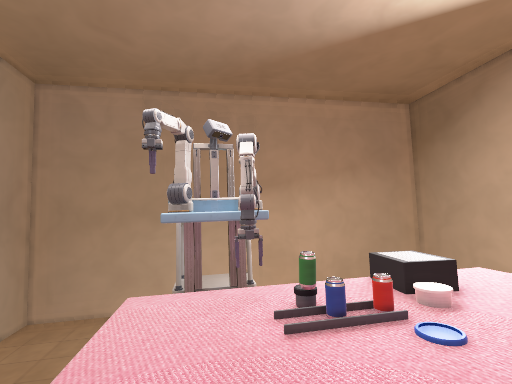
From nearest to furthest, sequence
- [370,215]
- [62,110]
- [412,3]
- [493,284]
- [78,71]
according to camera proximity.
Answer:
[493,284] < [412,3] < [78,71] < [62,110] < [370,215]

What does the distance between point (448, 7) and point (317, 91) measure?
1498mm

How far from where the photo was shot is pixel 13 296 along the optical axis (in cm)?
253.2

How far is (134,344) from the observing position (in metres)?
0.682

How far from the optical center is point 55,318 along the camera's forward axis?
2.766 meters

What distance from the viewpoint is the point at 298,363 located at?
57.3cm

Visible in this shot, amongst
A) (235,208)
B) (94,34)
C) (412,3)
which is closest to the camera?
(235,208)

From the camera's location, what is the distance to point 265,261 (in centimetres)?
323.8

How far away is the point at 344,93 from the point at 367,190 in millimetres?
1305

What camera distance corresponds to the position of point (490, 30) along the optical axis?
7.447 feet

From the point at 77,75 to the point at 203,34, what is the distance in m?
1.537

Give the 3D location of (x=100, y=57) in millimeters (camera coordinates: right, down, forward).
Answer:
(-1445, -1250, 2475)

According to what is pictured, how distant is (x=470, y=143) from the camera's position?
295.3cm

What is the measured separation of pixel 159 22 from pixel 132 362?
2.276 m

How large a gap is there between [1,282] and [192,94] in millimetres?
2640

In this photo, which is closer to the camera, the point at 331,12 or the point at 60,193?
the point at 331,12

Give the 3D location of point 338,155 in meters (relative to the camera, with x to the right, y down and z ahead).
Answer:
(1.097, -0.485, 3.543)

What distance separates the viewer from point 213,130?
1460 mm

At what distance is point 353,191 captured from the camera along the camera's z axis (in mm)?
3542

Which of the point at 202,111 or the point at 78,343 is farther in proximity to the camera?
the point at 202,111

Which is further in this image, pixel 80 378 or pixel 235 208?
pixel 235 208

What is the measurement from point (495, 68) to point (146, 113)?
3.400 metres

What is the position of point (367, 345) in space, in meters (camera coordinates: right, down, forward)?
(0.268, 0.369, 0.640)
